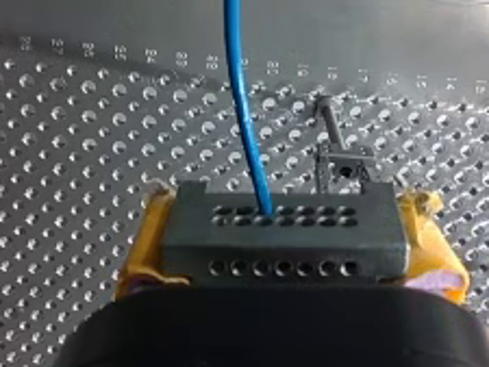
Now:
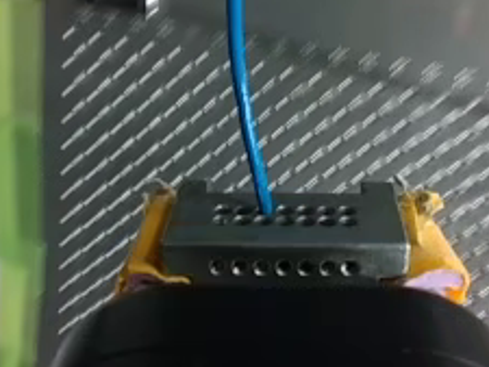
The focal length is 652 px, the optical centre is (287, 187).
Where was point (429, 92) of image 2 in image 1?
[182, 82]
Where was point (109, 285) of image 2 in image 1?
out of view
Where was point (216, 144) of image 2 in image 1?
out of view
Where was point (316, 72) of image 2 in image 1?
[69, 70]
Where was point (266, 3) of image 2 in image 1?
[6, 2]
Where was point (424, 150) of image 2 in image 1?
[186, 137]
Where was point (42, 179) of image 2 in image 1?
out of view
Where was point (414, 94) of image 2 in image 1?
[168, 85]
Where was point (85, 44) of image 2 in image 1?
out of view
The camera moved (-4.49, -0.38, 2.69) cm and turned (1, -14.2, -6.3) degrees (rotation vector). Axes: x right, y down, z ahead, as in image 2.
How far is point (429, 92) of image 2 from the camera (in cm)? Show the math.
In image 1: (182, 82)
Lens distortion: small
Without the rotation = (182, 82) rotated by (-1, 14.2, 6.3) degrees = (356, 92)
Parallax in x = 356 - 429 = -73 px
Pixels from centre = 356 - 287 = 69 px
Depth = (focal length × move right - pixels from centre × move ahead) / parallax = (652 × (-4.49) - 69 × 2.69) / (-73) = (-2927.48 - 185.61) / (-73) = -3113.09 / (-73) = 42.6 cm
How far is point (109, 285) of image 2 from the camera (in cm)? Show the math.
In image 1: out of view, so can't triangulate
Depth by eye ≈ 55.5 cm
